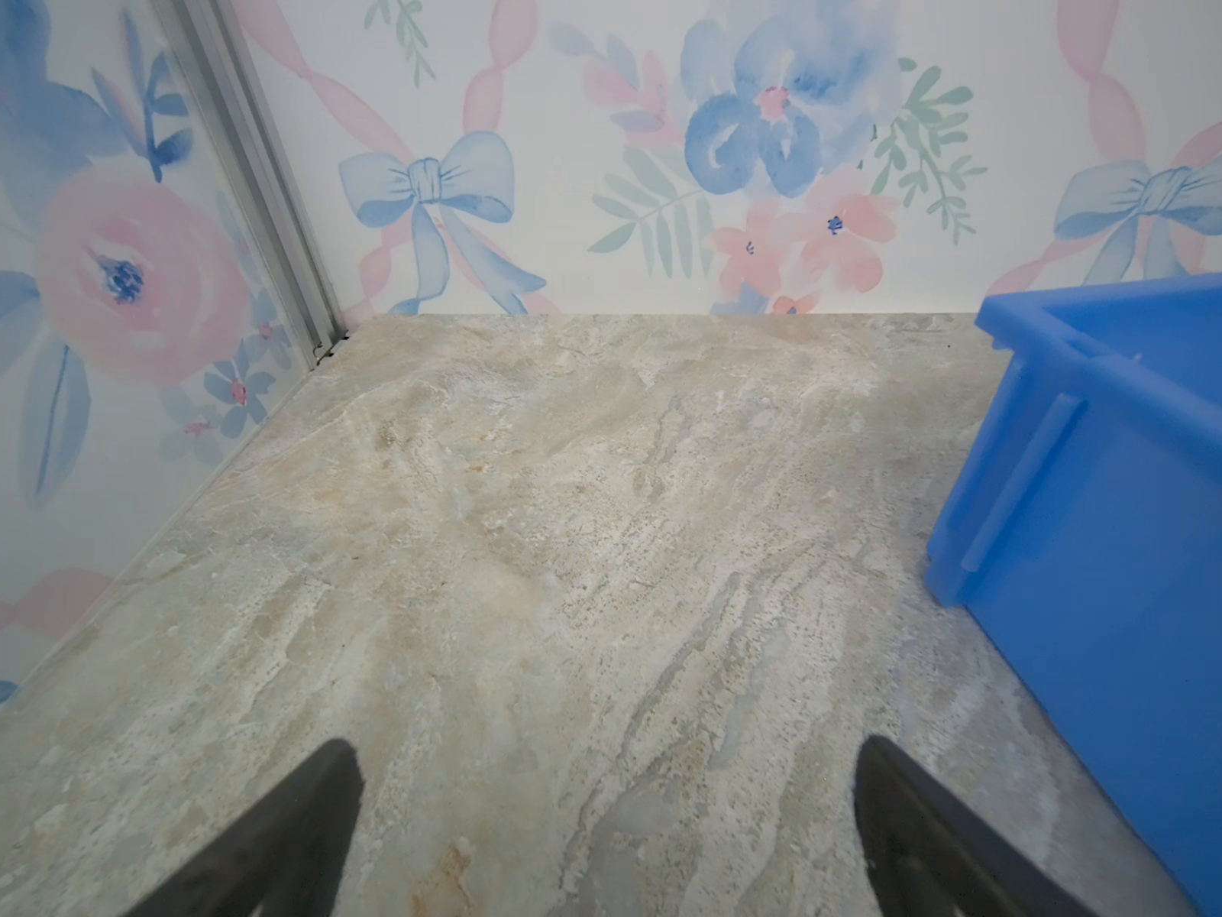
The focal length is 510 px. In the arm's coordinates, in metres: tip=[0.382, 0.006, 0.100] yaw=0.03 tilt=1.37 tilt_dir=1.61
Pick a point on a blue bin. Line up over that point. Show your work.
Blue bin: at (1140, 545)
Where the gripper would land: below the picture
Offset right in the picture ≈ 0.148 m
Offset up in the picture ≈ 0.055 m
Picture right, in the arm's axes = (cos(yaw), sin(yaw)) = (cos(0.03), sin(0.03)) = (1.000, 0.030)
Picture up, in the arm's axes = (-sin(yaw), cos(yaw)) = (-0.030, 1.000)
Move = offset right · picture right + offset up · picture up = 0.148 · (1.000, 0.030) + 0.055 · (-0.030, 1.000) = (0.146, 0.059) m
Goal = tip + move = (0.382, 0.006) + (0.146, 0.059) = (0.528, 0.065) m
Distance to move = √(0.146² + 0.059²) = 0.157 m
Lined up to begin with (within 0.02 m)? 0.157 ≥ 0.02, so no
